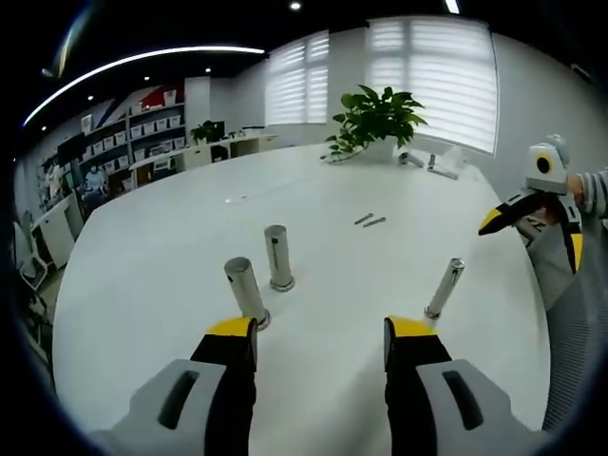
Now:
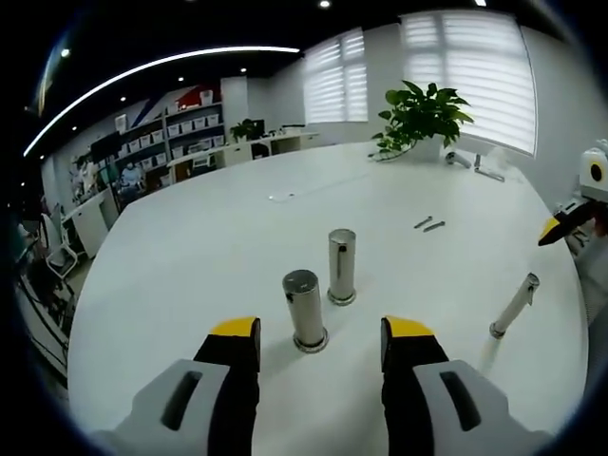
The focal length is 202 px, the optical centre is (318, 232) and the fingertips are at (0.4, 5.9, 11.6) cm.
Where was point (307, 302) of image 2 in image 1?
[241, 283]
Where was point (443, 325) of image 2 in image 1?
[376, 308]
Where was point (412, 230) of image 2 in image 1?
[353, 226]
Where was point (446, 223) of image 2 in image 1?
[388, 219]
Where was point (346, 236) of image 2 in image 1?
[277, 230]
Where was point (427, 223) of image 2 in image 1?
[368, 219]
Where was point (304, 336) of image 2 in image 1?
[247, 315]
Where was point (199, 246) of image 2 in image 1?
[162, 247]
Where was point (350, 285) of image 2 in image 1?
[287, 273]
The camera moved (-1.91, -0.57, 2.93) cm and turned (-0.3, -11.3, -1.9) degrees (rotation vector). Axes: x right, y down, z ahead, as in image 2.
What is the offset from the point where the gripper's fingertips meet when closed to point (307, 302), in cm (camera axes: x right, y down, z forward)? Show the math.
In image 1: (241, 283)
Lens distortion: small
Without the rotation = (241, 283) rotated by (0.3, 11.3, 1.9) degrees = (283, 277)
Shift in y = 277 − 302 = -25 px
Pixels from centre = 277 − 232 = 45 px
Depth = (focal length × move down − pixels from centre × move ahead) ÷ shift = (202 × (-0.57) − 45 × 2.93) ÷ (-25) = (-115.14 − 131.85) ÷ (-25) = -246.99 ÷ (-25) = 9.9 cm
Right of the camera ≈ -0.6 cm
Down from the camera ≈ 3.6 cm
From the fingertips = (right, down, depth) − fingertips = (-0.6, 3.6, 9.9) − (0.4, 5.9, 11.6) = (-1.0, -2.3, -1.7) cm
Is that point where the fingertips would close? no
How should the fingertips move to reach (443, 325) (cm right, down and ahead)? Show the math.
In image 1: (376, 308)
Lens distortion: too large to triangulate
Estimated depth ≈ 13.2 cm
Right of the camera ≈ 10.5 cm
Down from the camera ≈ 7.8 cm
From the fingertips = (right, down, depth) − fingertips = (10.5, 7.8, 13.2) − (0.4, 5.9, 11.6) = (10.1, 1.9, 1.6) cm
Is that point where the fingertips would close? no
